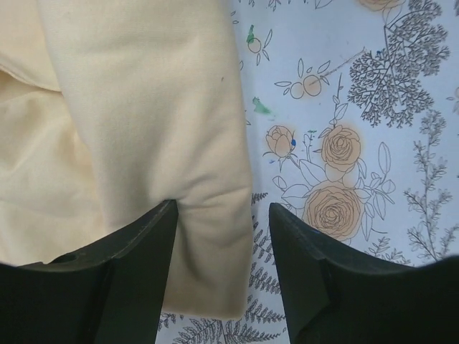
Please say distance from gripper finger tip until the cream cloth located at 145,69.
Close to 77 mm.
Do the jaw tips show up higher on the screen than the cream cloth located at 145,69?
No.
